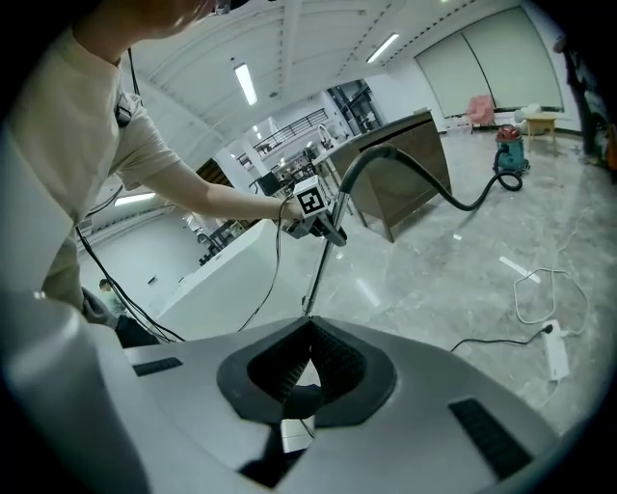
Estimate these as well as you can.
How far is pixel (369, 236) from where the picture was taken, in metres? Somewhere near 1.186 metres.
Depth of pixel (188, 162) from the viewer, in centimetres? Its depth is about 287.2 centimetres.
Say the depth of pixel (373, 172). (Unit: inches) That's 29.8 inches.
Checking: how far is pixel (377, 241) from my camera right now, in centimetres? It's about 108.2 centimetres away.
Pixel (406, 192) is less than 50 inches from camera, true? yes
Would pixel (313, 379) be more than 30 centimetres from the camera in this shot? yes
